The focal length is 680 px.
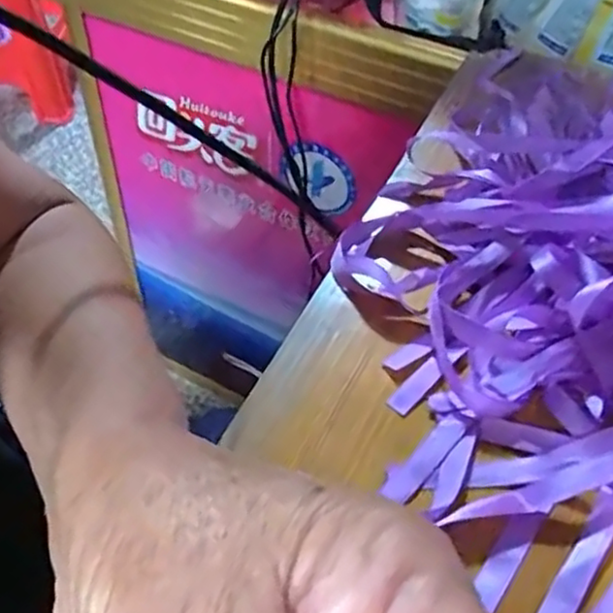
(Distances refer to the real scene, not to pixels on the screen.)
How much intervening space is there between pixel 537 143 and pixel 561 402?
153 millimetres

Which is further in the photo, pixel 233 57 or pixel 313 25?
pixel 233 57

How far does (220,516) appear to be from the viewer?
0.128m

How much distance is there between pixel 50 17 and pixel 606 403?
1.547m

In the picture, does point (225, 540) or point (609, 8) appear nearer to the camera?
point (225, 540)

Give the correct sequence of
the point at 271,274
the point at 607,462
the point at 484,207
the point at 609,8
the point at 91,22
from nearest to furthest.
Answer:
the point at 607,462 < the point at 484,207 < the point at 609,8 < the point at 91,22 < the point at 271,274

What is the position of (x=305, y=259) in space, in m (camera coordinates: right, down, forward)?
(-0.002, -0.056, 0.785)

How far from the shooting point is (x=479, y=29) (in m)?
0.543

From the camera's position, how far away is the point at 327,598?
12.5 centimetres

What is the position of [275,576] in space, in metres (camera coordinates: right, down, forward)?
(-0.005, 0.046, 0.121)

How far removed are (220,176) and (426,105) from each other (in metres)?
0.297

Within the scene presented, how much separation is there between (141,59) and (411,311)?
0.530 m

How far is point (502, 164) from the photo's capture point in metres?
0.367

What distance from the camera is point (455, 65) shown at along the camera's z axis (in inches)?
20.69

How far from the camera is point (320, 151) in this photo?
26.76 inches

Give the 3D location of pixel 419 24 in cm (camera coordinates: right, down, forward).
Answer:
(9.5, -23.8, 55.6)

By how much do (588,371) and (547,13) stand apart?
36.2 cm

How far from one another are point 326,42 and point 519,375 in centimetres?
38.5

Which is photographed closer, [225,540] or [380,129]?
[225,540]

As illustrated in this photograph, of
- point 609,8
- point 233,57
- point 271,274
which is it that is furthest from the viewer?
point 271,274

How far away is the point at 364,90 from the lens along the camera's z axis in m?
0.585

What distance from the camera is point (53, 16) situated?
148.1 cm

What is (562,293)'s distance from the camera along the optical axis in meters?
0.288
